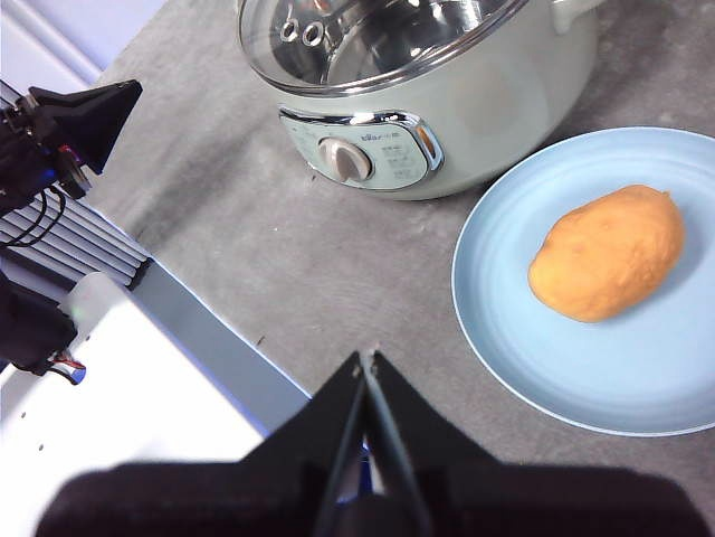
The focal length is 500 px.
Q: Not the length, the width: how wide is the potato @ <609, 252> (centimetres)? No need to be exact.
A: 6 cm
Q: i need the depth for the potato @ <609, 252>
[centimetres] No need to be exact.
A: 27 cm
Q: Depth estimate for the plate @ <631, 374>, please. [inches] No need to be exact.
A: 11 in
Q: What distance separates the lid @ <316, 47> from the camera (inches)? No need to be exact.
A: 16 in
